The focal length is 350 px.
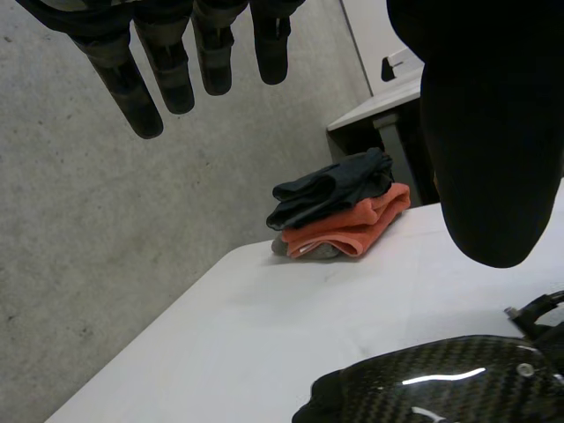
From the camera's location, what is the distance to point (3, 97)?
59.1cm

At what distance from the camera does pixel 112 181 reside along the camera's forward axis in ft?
2.386

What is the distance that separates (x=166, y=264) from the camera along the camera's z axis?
79.9 centimetres

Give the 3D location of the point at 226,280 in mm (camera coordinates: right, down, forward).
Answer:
(-128, 149, 776)

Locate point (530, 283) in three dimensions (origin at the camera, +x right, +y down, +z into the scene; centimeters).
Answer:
(28.3, 7.9, 39.3)

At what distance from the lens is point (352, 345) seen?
41.6cm

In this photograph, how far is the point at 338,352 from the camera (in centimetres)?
41.4

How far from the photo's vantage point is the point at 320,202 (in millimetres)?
614

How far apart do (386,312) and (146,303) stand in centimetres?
51.7

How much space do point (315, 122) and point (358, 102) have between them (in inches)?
31.92

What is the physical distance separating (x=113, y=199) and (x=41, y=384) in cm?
35.1

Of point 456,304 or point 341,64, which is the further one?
point 341,64

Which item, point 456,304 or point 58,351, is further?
point 58,351

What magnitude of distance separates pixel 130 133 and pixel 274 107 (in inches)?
27.46

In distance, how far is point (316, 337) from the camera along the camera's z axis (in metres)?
0.457

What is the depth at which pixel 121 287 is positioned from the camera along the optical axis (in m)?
0.697

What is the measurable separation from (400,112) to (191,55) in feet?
3.389

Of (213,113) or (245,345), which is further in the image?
(213,113)

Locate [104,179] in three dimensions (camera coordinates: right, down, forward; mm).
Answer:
(-370, -73, 713)

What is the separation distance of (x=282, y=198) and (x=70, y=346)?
1.510 feet

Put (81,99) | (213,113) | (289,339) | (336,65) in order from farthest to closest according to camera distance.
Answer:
(336,65)
(213,113)
(81,99)
(289,339)

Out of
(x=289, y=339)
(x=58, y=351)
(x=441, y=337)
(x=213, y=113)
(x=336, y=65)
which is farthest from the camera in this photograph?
(x=336, y=65)

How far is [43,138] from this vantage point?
0.630m
